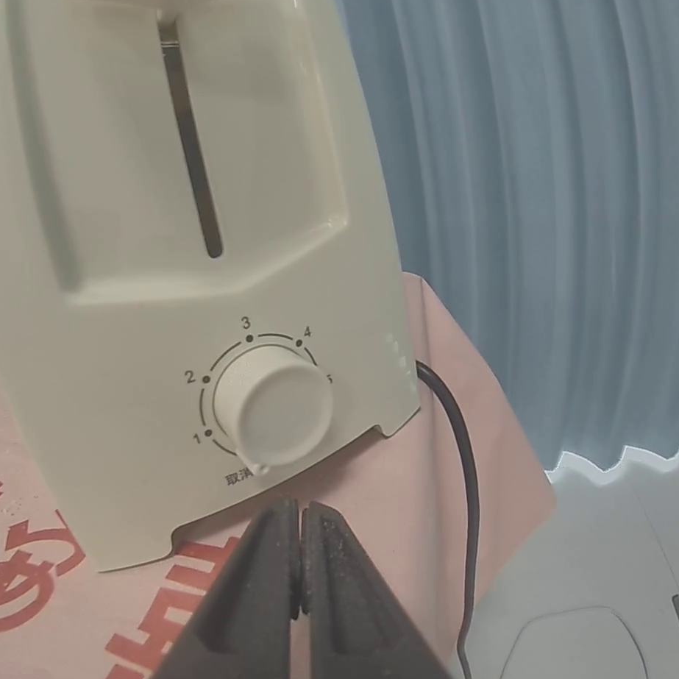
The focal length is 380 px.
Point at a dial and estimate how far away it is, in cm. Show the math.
Pixel: (271, 404)
Edges: (225, 434), (324, 372)
Span in the image = sqrt((324 - 225)**2 + (434 - 372)**2) = 117 px
Real span ~ 2.9 cm
Distance = focal length * real span / span in the image = 380 * 2.9 / 117 = 9.4 cm
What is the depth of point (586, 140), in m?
0.649
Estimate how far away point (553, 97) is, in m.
0.637
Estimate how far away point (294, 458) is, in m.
0.096
